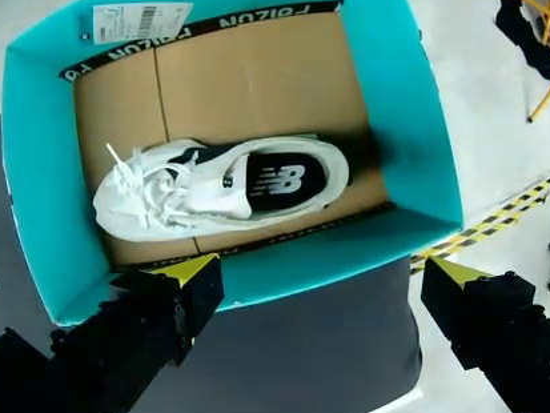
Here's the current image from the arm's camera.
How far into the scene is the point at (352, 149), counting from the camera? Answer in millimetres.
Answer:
338mm.
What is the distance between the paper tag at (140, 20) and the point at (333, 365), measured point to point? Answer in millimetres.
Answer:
531mm.
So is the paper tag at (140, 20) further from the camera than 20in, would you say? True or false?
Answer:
False.
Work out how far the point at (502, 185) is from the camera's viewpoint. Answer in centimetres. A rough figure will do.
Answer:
119cm.
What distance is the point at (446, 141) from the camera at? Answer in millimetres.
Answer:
191mm.
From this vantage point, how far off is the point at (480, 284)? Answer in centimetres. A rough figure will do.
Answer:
7cm.
